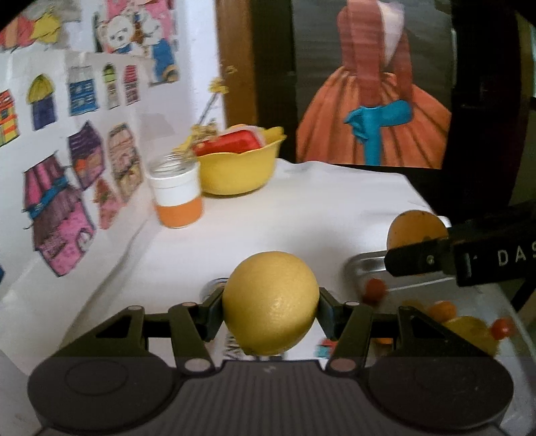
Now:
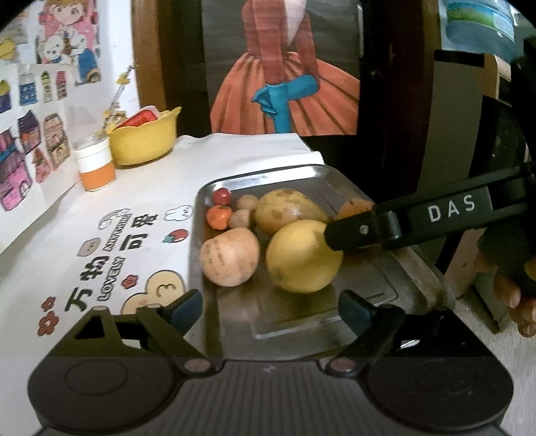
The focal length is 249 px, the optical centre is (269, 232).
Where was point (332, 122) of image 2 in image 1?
[421, 155]
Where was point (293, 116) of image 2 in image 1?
[385, 144]
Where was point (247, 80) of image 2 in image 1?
[341, 98]
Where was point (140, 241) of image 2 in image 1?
hidden
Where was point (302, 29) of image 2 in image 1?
[399, 49]
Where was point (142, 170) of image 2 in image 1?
[236, 204]
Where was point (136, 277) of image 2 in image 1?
hidden
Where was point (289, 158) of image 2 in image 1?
hidden
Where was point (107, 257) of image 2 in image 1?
hidden
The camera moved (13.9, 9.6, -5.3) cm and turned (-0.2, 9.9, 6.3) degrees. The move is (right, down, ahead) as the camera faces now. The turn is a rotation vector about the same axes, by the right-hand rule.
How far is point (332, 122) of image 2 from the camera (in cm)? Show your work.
Match in image 1: (421, 155)
Lens distortion: too large to triangulate
Estimated depth ≈ 91.6 cm
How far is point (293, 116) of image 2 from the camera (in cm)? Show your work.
Match in image 1: (385, 144)
Lens distortion: too large to triangulate
Estimated depth ≈ 87.9 cm
